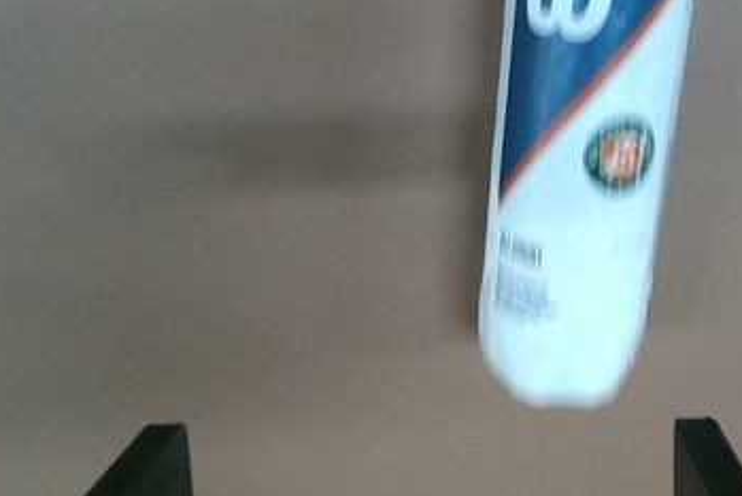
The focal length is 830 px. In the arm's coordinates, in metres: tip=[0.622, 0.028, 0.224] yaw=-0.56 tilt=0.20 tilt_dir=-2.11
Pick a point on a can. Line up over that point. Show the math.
Can: pixel (589, 154)
Where the gripper would land: (456, 110)
Offset right in the picture ≈ 0.052 m
Offset up in the picture ≈ 0.002 m
Picture right, in the arm's axes = (cos(yaw), sin(yaw)) = (cos(-0.56), sin(-0.56)) = (0.847, -0.531)
Picture up, in the arm's axes = (-sin(yaw), cos(yaw)) = (0.531, 0.847)
Move = offset right · picture right + offset up · picture up = 0.052 · (0.847, -0.531) + 0.002 · (0.531, 0.847) = (0.045, -0.026) m
Target = tip + move = (0.622, 0.028) + (0.045, -0.026) = (0.667, 0.002) m
Distance to move = √(0.045² + (-0.026)²) = 0.052 m
Lined up already (within 0.02 m)? 0.052 ≥ 0.02, so no
